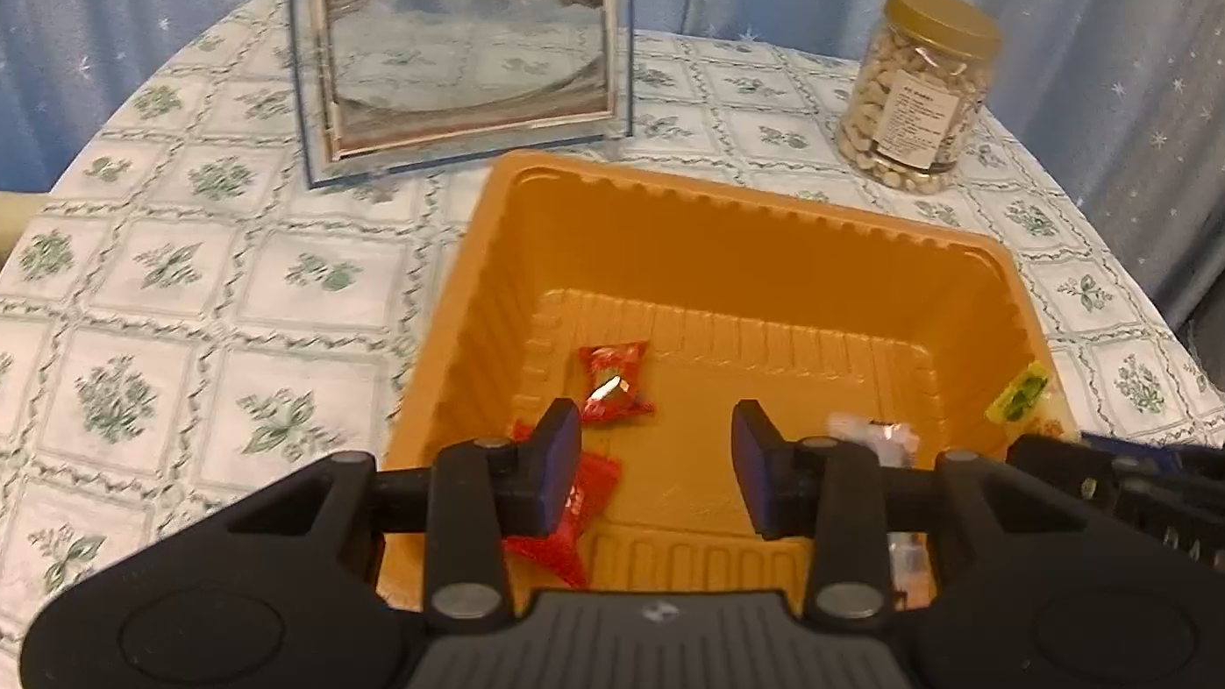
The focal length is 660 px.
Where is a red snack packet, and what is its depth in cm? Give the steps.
Position in the image: (610, 366)
Edges: (610, 344), (617, 418)
Span in the image = sqrt((617 - 610)^2 + (418 - 344)^2) = 74 px
True span: about 3.4 cm
Distance = focal length * true span / span in the image = 660 * 3.4 / 74 = 30.3 cm
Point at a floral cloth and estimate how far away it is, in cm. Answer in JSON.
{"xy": [195, 323], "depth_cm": 26.8}
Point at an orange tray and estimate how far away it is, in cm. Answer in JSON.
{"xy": [800, 307], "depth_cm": 33.6}
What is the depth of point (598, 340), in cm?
31.4
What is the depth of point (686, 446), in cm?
28.0
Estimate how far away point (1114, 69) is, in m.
0.72
